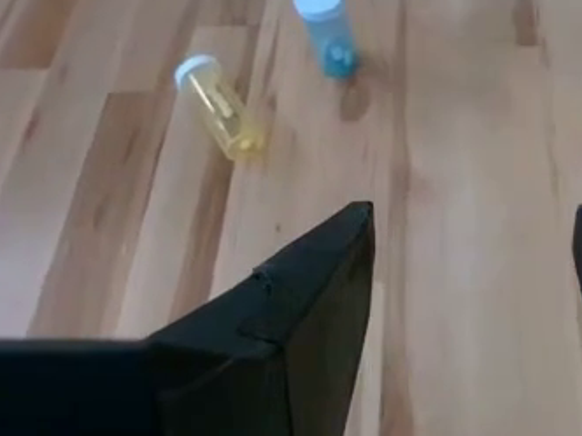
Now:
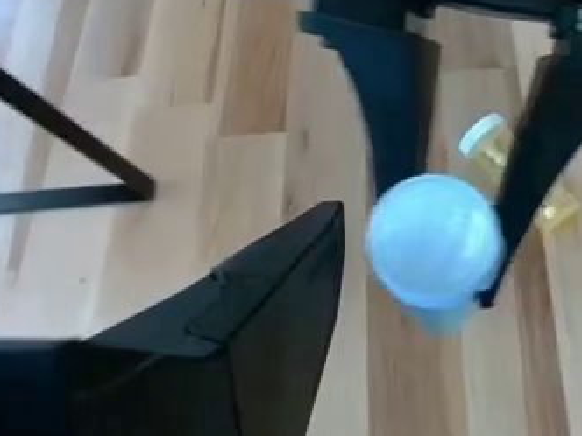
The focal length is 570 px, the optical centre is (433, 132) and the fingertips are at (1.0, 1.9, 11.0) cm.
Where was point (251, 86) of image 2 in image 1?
[34, 31]
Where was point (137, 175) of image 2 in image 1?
out of view
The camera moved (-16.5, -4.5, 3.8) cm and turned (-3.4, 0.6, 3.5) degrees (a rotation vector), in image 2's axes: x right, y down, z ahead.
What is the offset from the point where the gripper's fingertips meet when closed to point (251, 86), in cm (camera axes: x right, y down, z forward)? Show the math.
Same point in image 1: (34, 31)
Lens distortion: small
Corrected for the turn = (34, 31) rotated by (3.4, -0.6, -3.5) degrees = (14, 20)
Parallax in x = 14 − 251 = -237 px
Pixels from centre = 14 − 433 = -419 px
Depth = (focal length × move right − pixels from centre × move ahead) ÷ parallax = (570 × (-16.5) − (-419) × 3.8) ÷ (-237) = (-9405 − (-1592.2)) ÷ (-237) = -7812.8 ÷ (-237) = 33.0 cm
Right of the camera = (x − centre x) × depth ÷ focal length = (251 − 433) × 33.0 ÷ 570 = -10.5 cm
Down from the camera = (y − centre y) × depth ÷ focal length = (86 − 132) × 33.0 ÷ 570 = -2.7 cm
From the fingertips = (right, down, depth) − fingertips = (-10.5, -2.7, 33.0) − (1.0, 1.9, 11.0) = (-11.5, -4.6, 22.0) cm
Would closing now pinch that exact spot? no
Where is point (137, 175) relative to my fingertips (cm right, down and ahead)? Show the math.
Same point in image 1: out of view, so can't triangulate
Depth by eye ≈ 28.1 cm
Right of the camera = (x − centre x) × depth ÷ focal length = (137 − 433) × 28.1 ÷ 570 = -14.6 cm
Down from the camera = (y − centre y) × depth ÷ focal length = (175 − 132) × 28.1 ÷ 570 = 2.1 cm
From the fingertips = (right, down, depth) − fingertips = (-14.6, 2.1, 28.1) − (1.0, 1.9, 11.0) = (-15.6, 0.2, 17.1) cm
Would closing now pinch that exact spot? no
